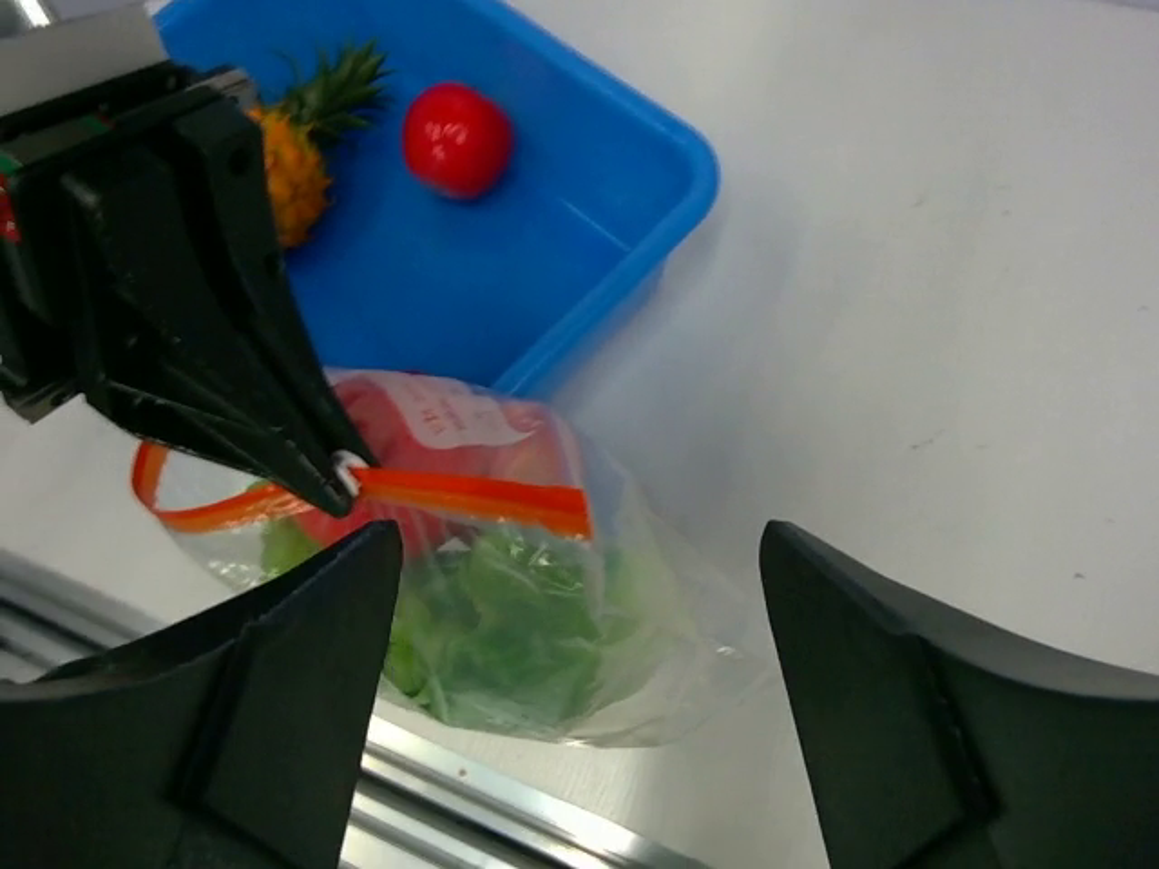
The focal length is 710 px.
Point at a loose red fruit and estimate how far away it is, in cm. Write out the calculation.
Position in the image: (451, 140)
Endpoints: (408, 110), (503, 169)
Size in the image = √((503 − 408)² + (169 − 110)²) = 112 px
Real size ≈ 7.7 cm
Distance from the camera = focal length × real size / size in the image = 710 × 7.7 / 112 = 48.8 cm
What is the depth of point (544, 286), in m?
0.534
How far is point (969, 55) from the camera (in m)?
0.554
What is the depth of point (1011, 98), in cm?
54.0
